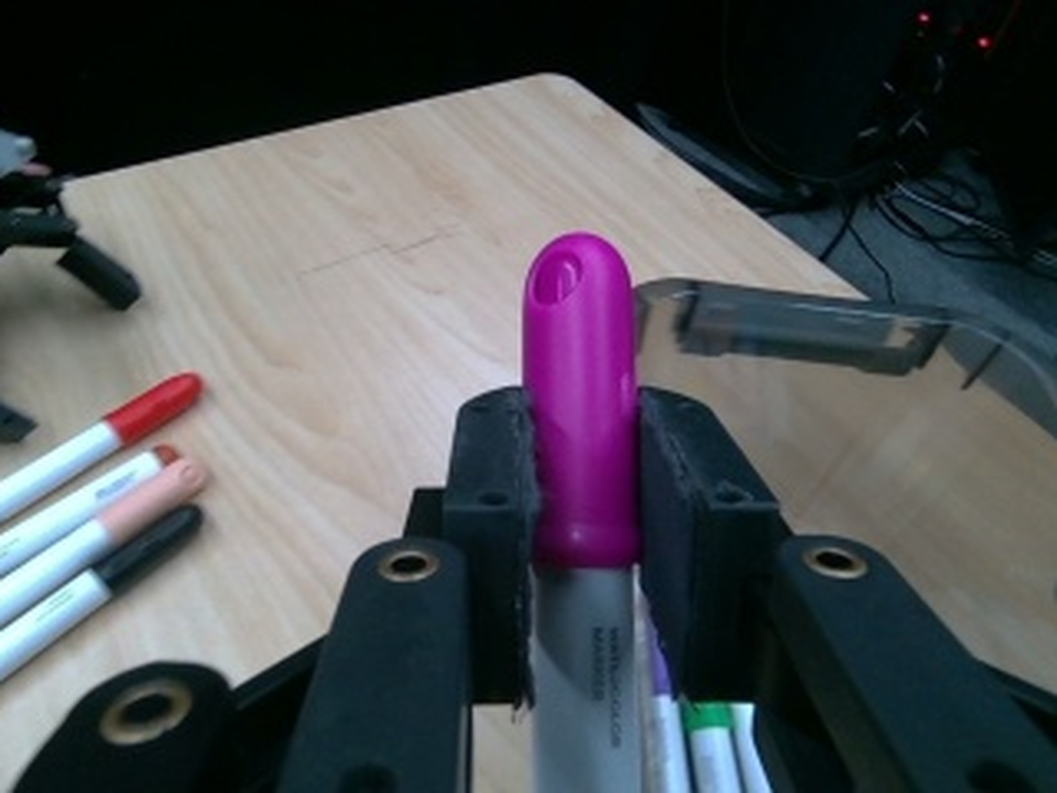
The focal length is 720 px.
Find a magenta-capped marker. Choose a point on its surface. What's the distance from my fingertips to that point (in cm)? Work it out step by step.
Where the fingertips would meet: at (577, 439), depth ≈ 11.2 cm
Magenta-capped marker: at (576, 299), depth ≈ 11.2 cm
Ahead = object depth - fingertip depth = 11.2 - 11.2 = 0.0 cm
Right of the fingertips ≈ 0.0 cm
Down from the fingertips ≈ -2.2 cm
Straight-line distance = √(ahead² + right² + down²) = √(0.0² + 0.0² + (-2.2)²) = 2.2 cm
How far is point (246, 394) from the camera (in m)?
0.363
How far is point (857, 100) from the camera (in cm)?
150.6
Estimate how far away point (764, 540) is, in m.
0.074
